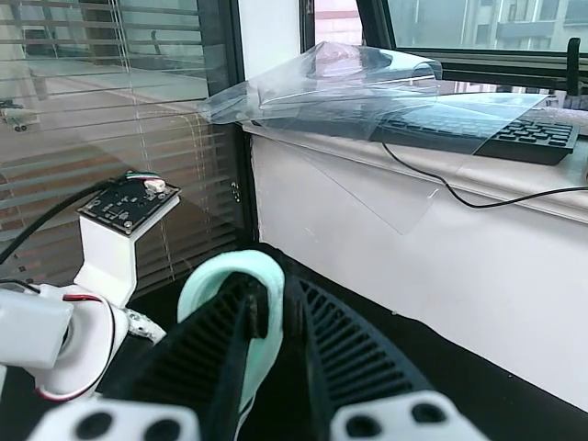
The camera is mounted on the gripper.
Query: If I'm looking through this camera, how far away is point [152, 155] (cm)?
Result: 67.3 cm
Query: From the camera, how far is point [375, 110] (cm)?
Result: 53.7 cm
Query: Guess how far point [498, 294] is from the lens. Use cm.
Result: 49.4 cm
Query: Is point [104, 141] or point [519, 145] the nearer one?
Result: point [519, 145]
